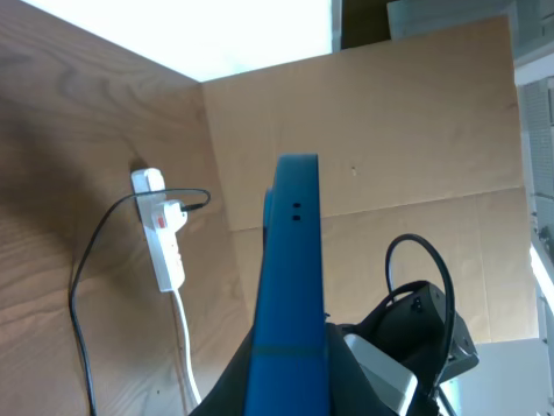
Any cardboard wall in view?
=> yes
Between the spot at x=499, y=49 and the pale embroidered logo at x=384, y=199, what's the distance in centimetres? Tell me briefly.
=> I can't answer that: there isn't a pale embroidered logo in the photo.
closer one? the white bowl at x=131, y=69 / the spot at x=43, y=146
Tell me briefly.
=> I don't see a white bowl.
